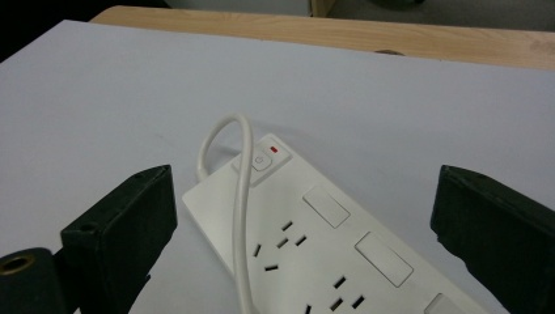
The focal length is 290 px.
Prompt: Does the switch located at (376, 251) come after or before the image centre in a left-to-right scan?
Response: after

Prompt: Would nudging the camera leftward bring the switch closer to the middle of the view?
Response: no

